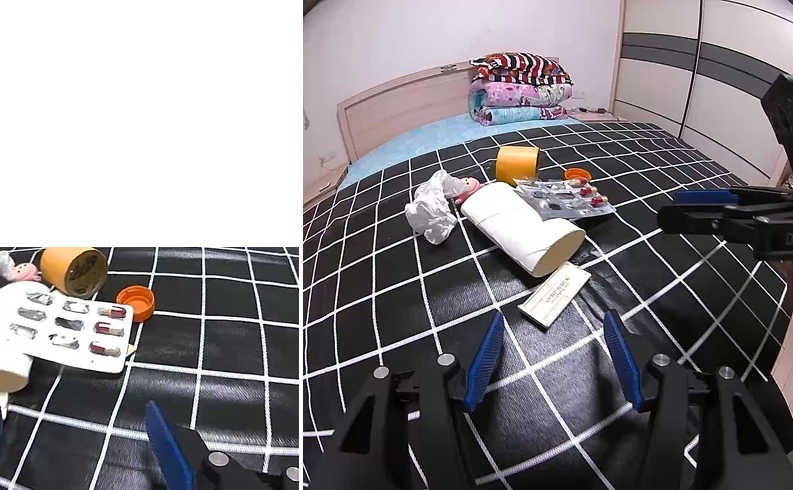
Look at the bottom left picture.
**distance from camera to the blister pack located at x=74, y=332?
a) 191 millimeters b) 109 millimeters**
a)

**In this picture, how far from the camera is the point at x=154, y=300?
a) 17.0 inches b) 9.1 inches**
b)

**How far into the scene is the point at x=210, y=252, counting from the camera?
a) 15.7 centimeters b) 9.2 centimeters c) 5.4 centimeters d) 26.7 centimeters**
d)

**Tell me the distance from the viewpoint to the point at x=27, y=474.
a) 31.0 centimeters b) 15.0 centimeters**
b)

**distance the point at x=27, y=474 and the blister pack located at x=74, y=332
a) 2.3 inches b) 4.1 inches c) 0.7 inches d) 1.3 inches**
b)

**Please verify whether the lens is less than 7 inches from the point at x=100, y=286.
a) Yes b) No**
b)

